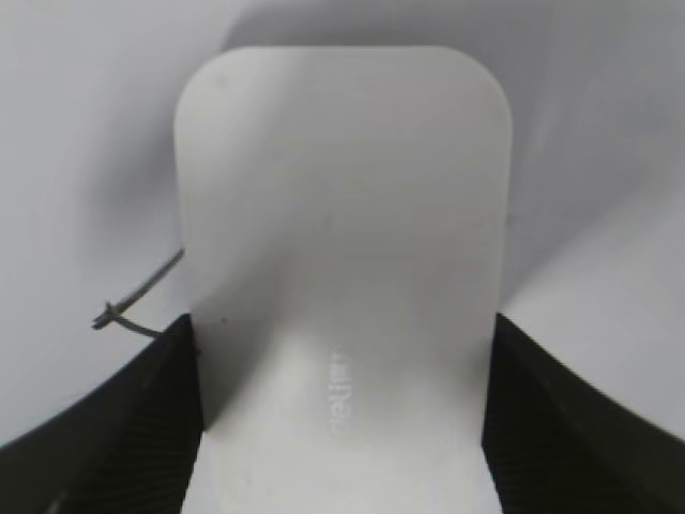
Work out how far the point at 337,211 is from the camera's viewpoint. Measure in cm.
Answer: The point at 337,211 sits about 10.1 cm away.
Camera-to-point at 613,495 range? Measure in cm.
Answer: Somewhere near 6.2 cm.
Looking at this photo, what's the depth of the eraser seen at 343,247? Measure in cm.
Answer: The eraser seen at 343,247 sits about 10.4 cm away.
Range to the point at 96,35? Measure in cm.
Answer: Close to 13.0 cm.
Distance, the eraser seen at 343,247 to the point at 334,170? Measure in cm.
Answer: Around 1.5 cm.
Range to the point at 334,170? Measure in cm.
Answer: About 9.9 cm from the camera.
